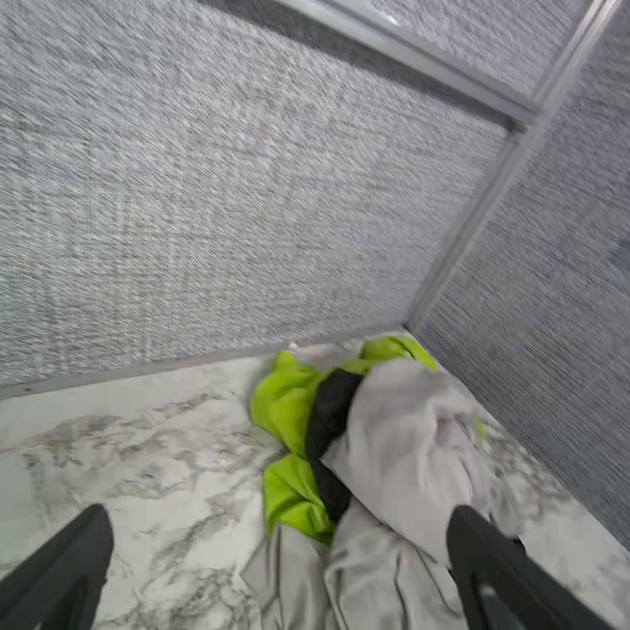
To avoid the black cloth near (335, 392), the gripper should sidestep left.
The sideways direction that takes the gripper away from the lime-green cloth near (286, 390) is left.
